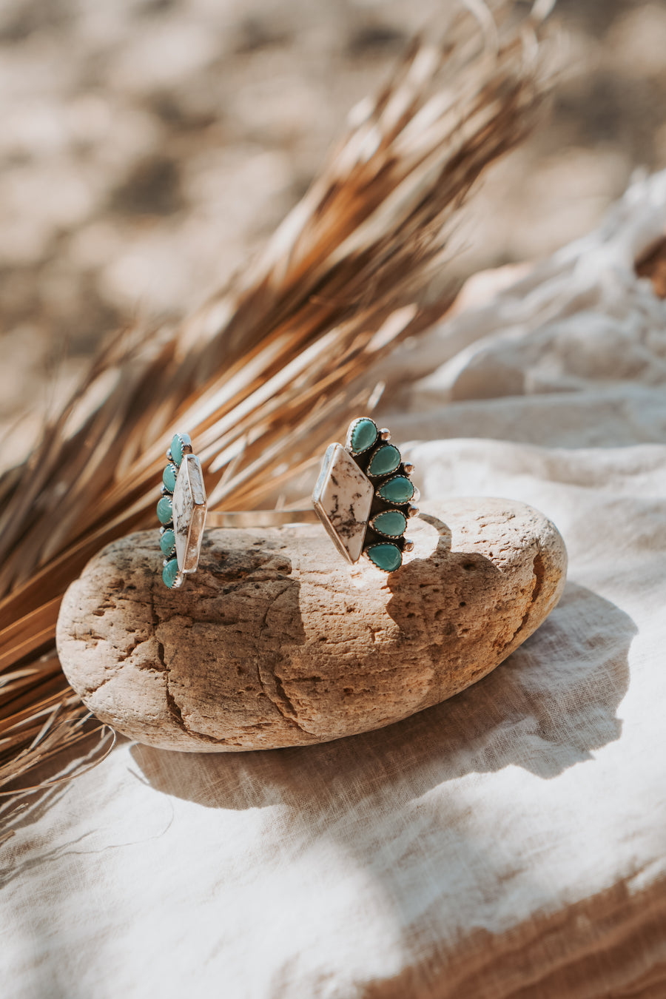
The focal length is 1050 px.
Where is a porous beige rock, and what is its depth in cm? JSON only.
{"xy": [305, 627], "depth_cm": 23.1}
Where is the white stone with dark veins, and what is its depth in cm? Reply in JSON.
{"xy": [343, 502], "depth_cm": 23.8}
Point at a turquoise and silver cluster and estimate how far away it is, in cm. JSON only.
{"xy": [366, 496], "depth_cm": 24.2}
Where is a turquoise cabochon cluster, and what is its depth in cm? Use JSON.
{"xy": [385, 490], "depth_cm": 24.4}
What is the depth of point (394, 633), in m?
0.228
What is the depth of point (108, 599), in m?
0.244
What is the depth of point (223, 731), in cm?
22.9
